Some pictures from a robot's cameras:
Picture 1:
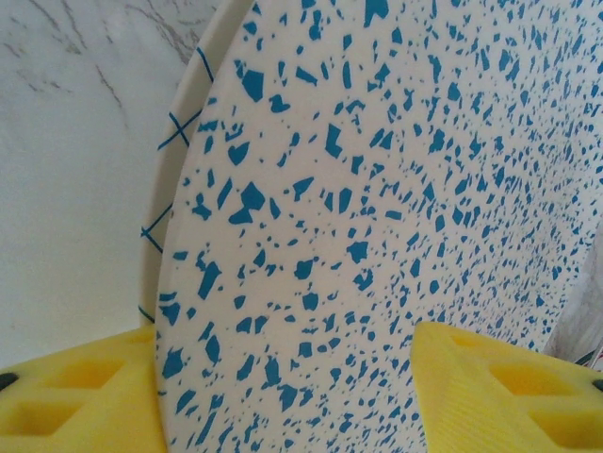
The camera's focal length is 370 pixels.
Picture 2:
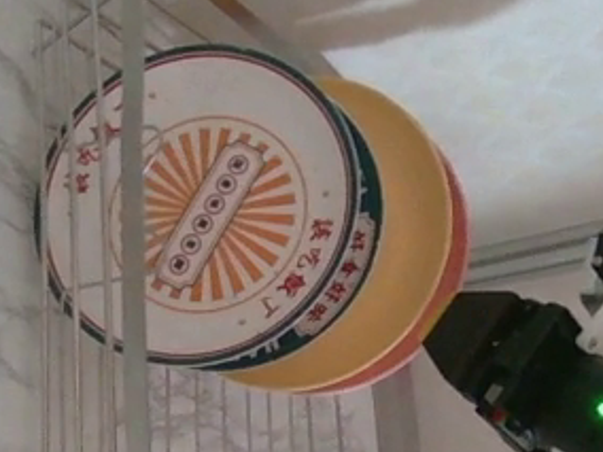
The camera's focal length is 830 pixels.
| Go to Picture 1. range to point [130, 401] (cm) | 6.3 |
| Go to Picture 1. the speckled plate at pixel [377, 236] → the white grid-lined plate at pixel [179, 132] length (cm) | 6.6 |
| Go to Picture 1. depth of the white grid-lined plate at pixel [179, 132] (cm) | 7.7 |
